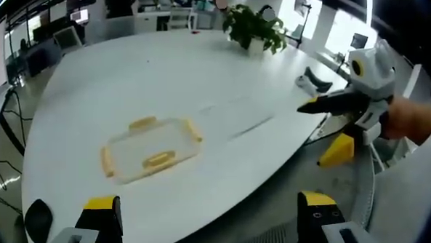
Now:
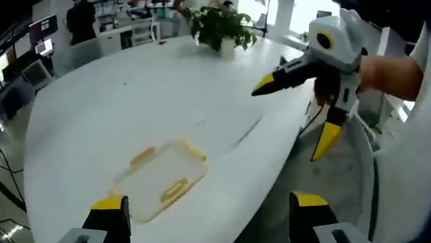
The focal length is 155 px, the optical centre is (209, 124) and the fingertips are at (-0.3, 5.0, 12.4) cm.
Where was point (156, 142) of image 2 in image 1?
[159, 115]
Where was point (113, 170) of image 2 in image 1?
[110, 131]
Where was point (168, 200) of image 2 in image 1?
[152, 168]
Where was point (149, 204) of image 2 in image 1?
[133, 168]
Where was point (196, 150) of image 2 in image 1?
[195, 131]
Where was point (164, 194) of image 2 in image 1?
[147, 160]
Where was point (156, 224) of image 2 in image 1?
[136, 187]
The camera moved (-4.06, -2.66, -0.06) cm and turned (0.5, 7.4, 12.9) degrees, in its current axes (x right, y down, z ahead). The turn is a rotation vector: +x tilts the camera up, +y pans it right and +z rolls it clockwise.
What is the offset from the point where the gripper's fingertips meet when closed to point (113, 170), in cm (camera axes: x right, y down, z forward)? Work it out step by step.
Same point in image 1: (110, 131)
Lens distortion: too large to triangulate
Estimated depth: about 26.5 cm
Right of the camera: about -20.1 cm
Down from the camera: about 9.5 cm
From the fingertips = (right, down, depth) - fingertips = (-20.1, 9.5, 26.5) - (-0.3, 5.0, 12.4) = (-19.8, 4.5, 14.1) cm
Is that point where the fingertips would close? no
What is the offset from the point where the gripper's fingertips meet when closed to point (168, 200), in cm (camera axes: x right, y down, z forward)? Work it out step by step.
Same point in image 1: (152, 168)
Lens distortion: large, but it has little effect on this depth
Without the rotation = (152, 168) rotated by (-0.5, -7.4, -12.9) degrees = (140, 187)
Disparity in x = 140 - 168 = -28 px
Pixels from centre = 140 - 209 = -69 px
Depth = (focal length * move right - pixels from centre * move ahead) / disparity = (155 * (-4.06) - (-69) * (-0.06)) / (-28) = (-629.3 - 4.14) / (-28) = -633.44 / (-28) = 22.6 cm
Right of the camera: about -6.7 cm
Down from the camera: about 12.4 cm
From the fingertips = (right, down, depth) - fingertips = (-6.7, 12.4, 22.6) - (-0.3, 5.0, 12.4) = (-6.4, 7.4, 10.2) cm
Is that point where the fingertips would close? no
